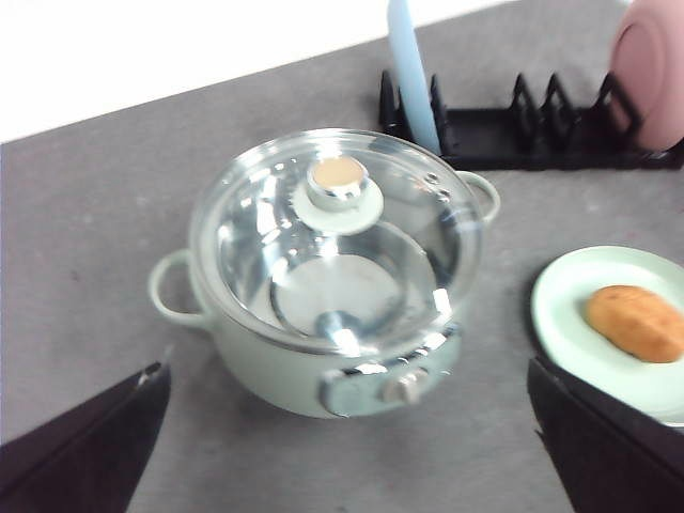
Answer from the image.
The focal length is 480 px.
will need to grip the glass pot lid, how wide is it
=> 237 mm
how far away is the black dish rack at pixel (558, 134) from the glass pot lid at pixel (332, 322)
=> 420 mm
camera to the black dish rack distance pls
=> 659 mm
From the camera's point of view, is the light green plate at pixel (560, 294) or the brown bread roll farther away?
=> the light green plate
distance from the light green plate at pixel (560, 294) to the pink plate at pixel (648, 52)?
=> 310 mm
